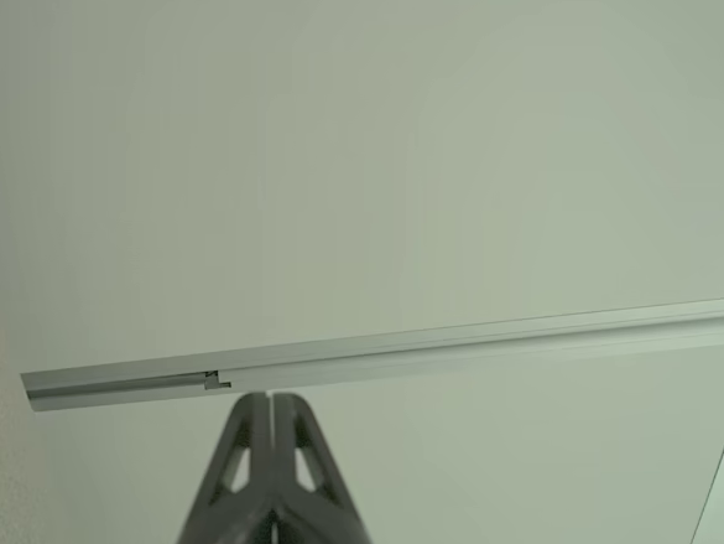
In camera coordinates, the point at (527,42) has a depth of 456 millimetres.
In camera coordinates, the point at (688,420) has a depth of 652 millimetres.
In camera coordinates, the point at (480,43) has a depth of 451 millimetres.
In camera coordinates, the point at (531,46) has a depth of 457 millimetres.
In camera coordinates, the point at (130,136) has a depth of 443 millimetres.
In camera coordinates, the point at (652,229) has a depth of 543 millimetres.
